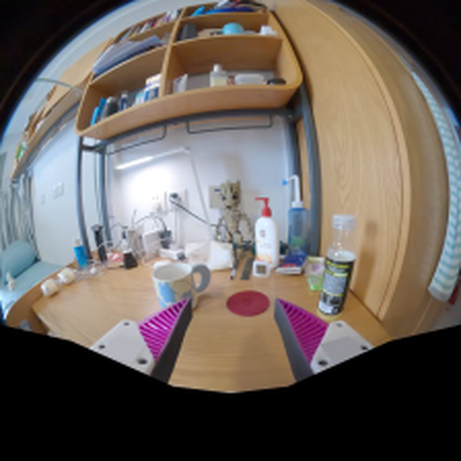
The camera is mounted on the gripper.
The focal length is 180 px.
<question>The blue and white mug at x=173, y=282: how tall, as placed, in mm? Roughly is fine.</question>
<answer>83 mm</answer>
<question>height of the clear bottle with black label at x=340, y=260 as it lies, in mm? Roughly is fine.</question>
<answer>181 mm</answer>
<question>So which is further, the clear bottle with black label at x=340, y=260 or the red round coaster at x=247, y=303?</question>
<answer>the red round coaster</answer>
